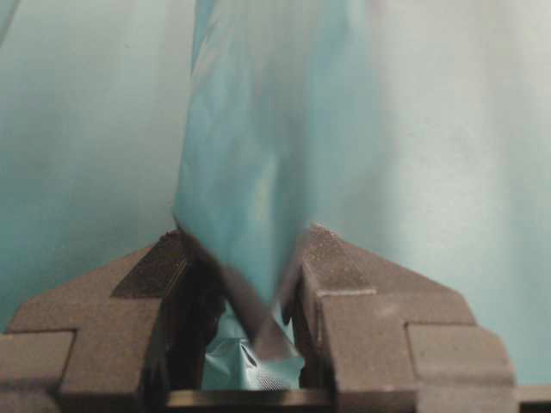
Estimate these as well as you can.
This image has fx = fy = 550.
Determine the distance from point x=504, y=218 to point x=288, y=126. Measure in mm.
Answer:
78
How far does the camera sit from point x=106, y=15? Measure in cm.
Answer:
21.9
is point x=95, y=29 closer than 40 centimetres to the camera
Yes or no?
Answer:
yes
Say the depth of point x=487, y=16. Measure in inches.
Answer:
8.8
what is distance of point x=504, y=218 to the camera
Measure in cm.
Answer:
17.7
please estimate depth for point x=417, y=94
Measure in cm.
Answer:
20.1
